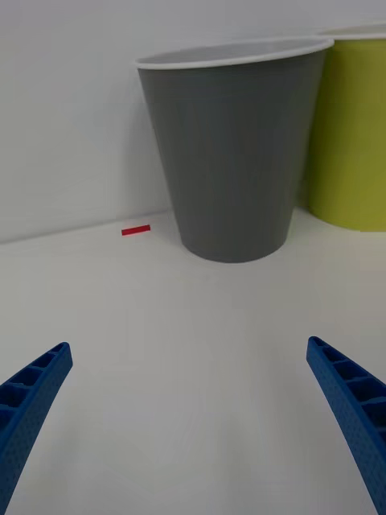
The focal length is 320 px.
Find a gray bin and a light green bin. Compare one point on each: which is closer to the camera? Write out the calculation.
Gray bin: at (232, 162), depth ≈ 32.0 cm
Light green bin: at (355, 136), depth ≈ 36.9 cm
Comparison: 32.0 < 36.9
Closer to the camera: gray bin
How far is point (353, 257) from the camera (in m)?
0.395
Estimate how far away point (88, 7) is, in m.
0.368
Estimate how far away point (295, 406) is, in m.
0.251
